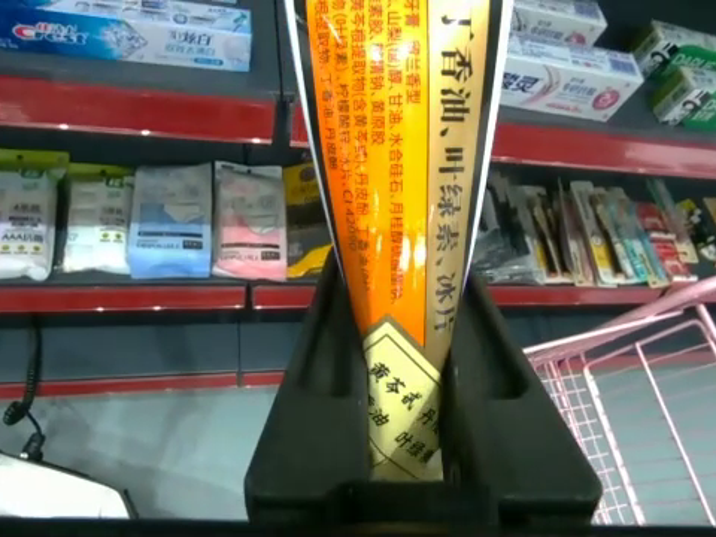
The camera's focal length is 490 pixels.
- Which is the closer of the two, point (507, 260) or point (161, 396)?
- Point (507, 260).
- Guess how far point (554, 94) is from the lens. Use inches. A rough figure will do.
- 20 in.
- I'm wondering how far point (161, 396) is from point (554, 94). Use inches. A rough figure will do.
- 39 in.
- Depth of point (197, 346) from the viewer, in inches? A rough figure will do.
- 44 in.
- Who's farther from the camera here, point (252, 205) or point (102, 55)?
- Point (252, 205).
